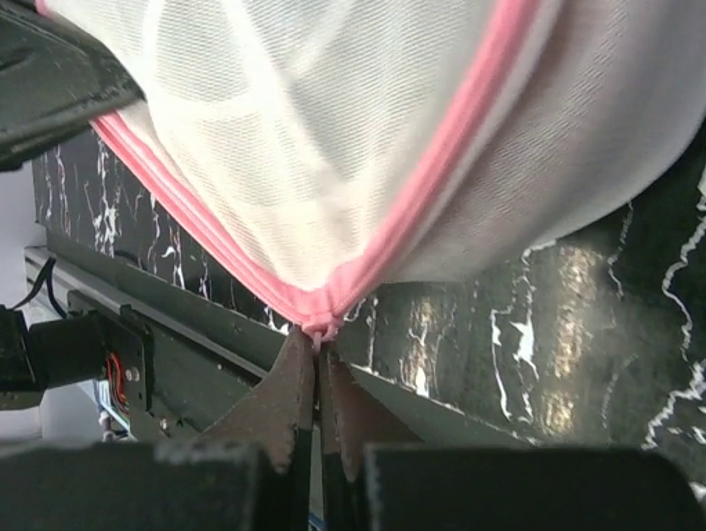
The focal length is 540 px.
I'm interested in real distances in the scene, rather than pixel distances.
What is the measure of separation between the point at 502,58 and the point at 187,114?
7.6 centimetres

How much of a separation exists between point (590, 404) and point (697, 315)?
0.154ft

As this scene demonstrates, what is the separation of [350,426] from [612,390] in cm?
13.8

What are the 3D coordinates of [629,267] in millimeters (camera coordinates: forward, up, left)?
(180, -1, -90)

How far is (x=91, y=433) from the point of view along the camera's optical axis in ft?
1.95

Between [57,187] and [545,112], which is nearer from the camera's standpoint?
[545,112]

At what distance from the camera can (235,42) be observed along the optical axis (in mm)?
120

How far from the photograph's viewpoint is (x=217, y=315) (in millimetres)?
375

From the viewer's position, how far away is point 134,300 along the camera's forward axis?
480 millimetres

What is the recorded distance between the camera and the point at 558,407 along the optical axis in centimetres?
20.1

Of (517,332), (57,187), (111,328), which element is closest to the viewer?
(517,332)

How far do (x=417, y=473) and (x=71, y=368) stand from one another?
0.52 metres

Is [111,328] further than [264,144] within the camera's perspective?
Yes

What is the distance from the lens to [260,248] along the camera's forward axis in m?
0.14

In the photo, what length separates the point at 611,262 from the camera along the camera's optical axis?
0.18 meters

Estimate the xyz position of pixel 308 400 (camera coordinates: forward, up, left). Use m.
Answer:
(0.097, -0.024, 0.008)

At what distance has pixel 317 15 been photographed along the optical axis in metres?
0.11

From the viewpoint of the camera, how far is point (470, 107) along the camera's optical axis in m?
0.11

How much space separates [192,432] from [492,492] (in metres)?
0.41

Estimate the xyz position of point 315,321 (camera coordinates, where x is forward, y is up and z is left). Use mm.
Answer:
(132, -14, 9)

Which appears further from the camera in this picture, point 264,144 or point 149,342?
point 149,342

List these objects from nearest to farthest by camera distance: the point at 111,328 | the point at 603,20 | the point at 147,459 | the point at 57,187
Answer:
the point at 147,459 → the point at 603,20 → the point at 111,328 → the point at 57,187
